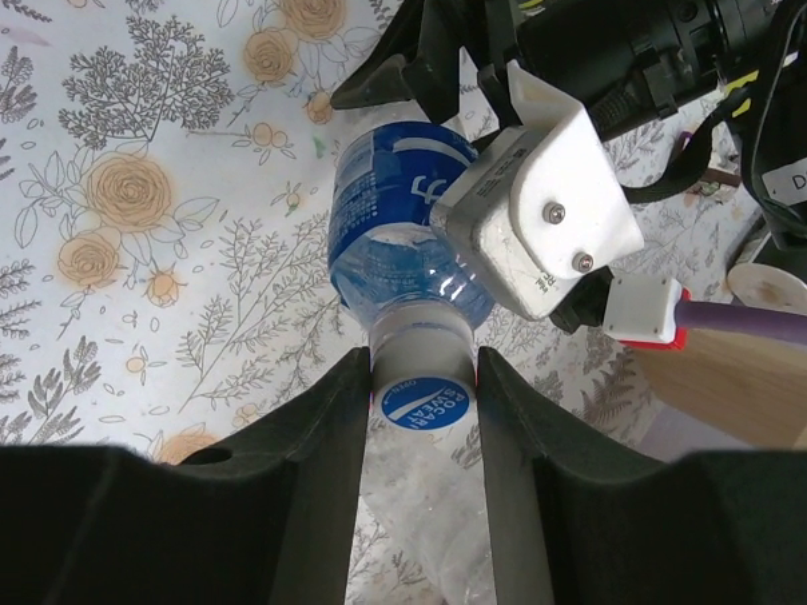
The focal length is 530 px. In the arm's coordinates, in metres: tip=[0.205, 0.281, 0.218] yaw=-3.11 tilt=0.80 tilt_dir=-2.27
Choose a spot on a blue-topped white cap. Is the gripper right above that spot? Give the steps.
Blue-topped white cap: at (422, 341)
Spot straight below the gripper: (423, 357)
Error right in the picture ≈ -0.005 m
Error up in the picture ≈ 0.008 m
Picture right, in the arm's axes = (cos(yaw), sin(yaw)) = (cos(-3.11), sin(-3.11)) = (-1.000, -0.032)
Picture up, in the arm's axes = (-sin(yaw), cos(yaw)) = (0.032, -1.000)
Move = error right * picture right + error up * picture up = -0.005 * (-1.000, -0.032) + 0.008 * (0.032, -1.000) = (0.005, -0.008) m
New position = tip + move = (0.205, 0.281) + (0.005, -0.008) = (0.210, 0.273) m
Length of the move = sqrt(0.005^2 + (-0.008)^2) = 0.009 m
Lined up (within 0.02 m)? 0.009 < 0.02, so yes
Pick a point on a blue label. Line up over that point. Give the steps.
Blue label: at (420, 404)
Spot straight below the gripper: (423, 357)
Error right in the picture ≈ -0.008 m
Error up in the picture ≈ -0.008 m
Picture right, in the arm's axes = (cos(yaw), sin(yaw)) = (cos(-3.11), sin(-3.11)) = (-1.000, -0.032)
Picture up, in the arm's axes = (-sin(yaw), cos(yaw)) = (0.032, -1.000)
Move = error right * picture right + error up * picture up = -0.008 * (-1.000, -0.032) + (-0.008) * (0.032, -1.000) = (0.008, 0.008) m
New position = tip + move = (0.205, 0.281) + (0.008, 0.008) = (0.213, 0.289) m
Length of the move = sqrt(0.008^2 + 0.008^2) = 0.011 m
Lined up to begin with (within 0.02 m)? 0.011 < 0.02, so yes
